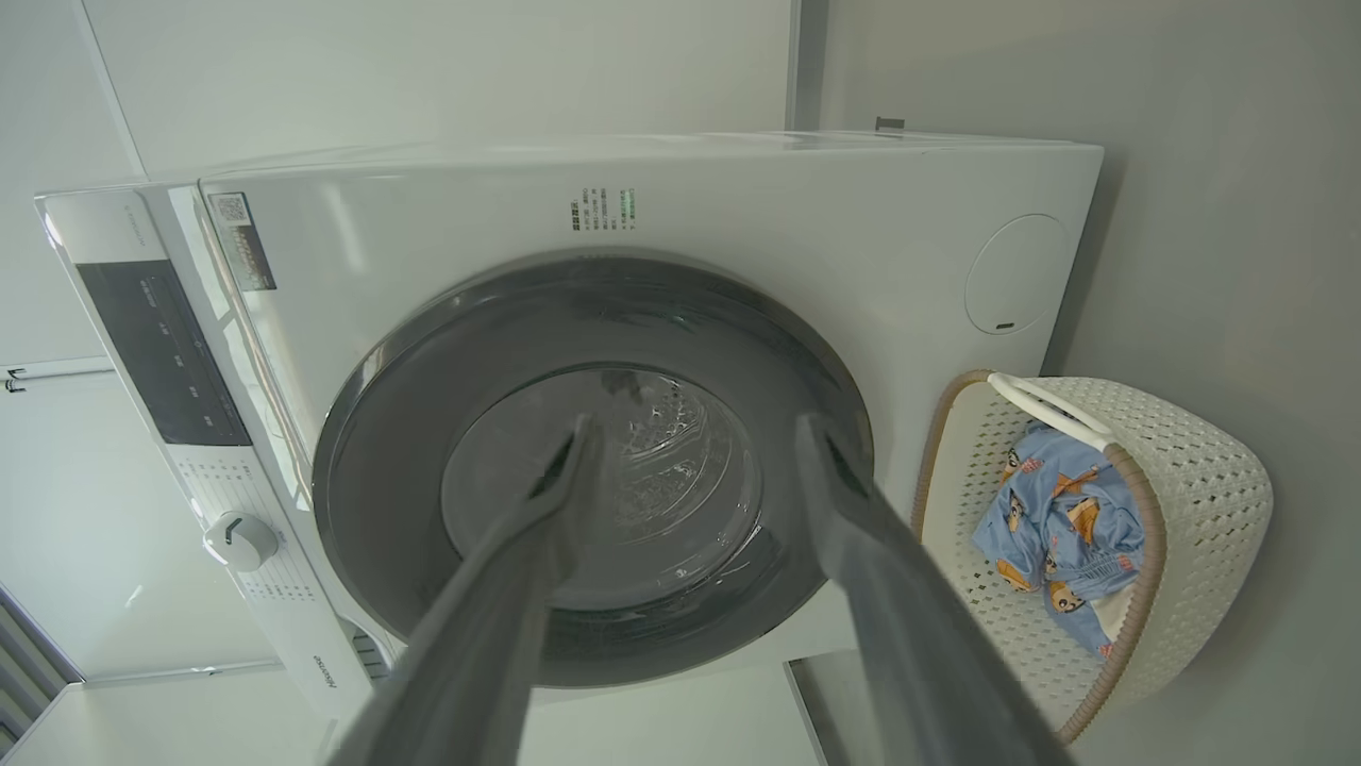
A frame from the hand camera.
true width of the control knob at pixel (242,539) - 53 millimeters
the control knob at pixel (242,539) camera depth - 433 millimeters
